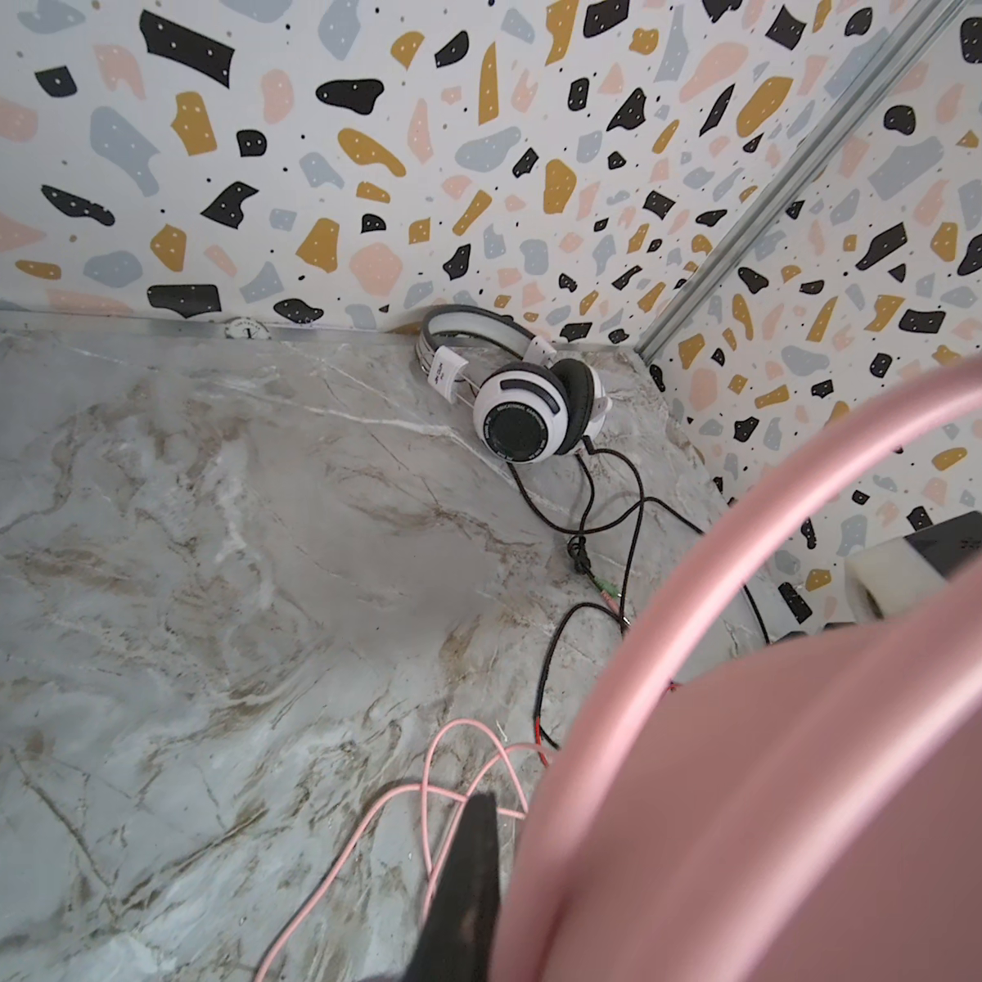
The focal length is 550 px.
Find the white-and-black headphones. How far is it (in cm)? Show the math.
Location: (538, 407)
Opposite edges: (419, 334), (587, 437)
Span in pixels = √((587 - 419)² + (437 - 334)²) = 197 px
Physical span ≈ 20.6 cm
Depth = focal length · physical span / span in pixels = 550 · 20.6 / 197 = 57.5 cm
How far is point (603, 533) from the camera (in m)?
0.634
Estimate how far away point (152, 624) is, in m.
0.366
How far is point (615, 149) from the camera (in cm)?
57.8
